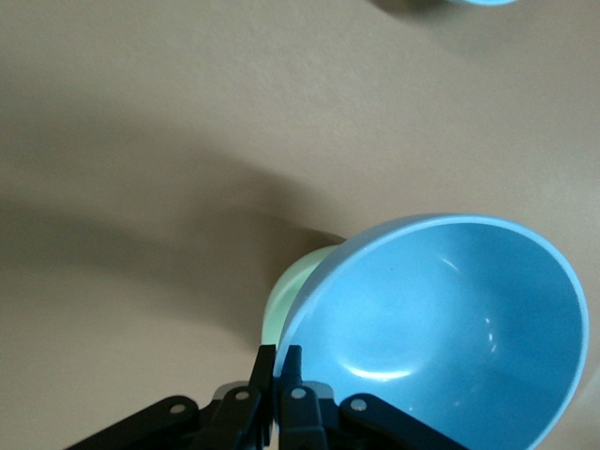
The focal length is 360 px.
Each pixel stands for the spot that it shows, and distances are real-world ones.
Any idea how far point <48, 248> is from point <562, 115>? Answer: 44.1 centimetres or so.
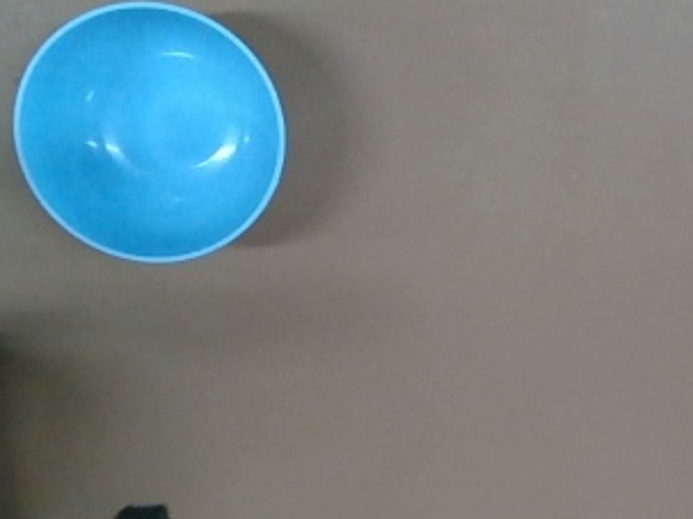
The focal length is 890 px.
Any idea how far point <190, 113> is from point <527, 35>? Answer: 19.4 centimetres or so.
